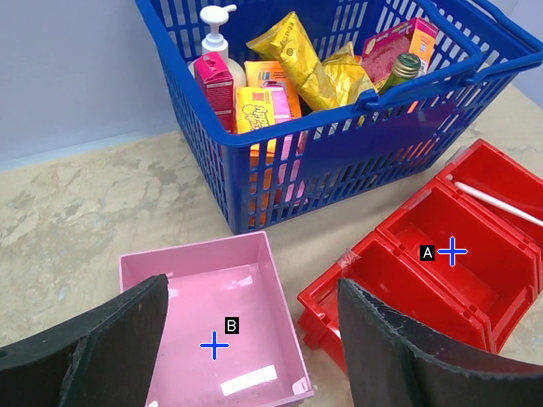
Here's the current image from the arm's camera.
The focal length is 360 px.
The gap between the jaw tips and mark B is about 259 mm.
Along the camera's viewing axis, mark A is 473 mm out.
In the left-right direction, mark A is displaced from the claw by 246 mm right.
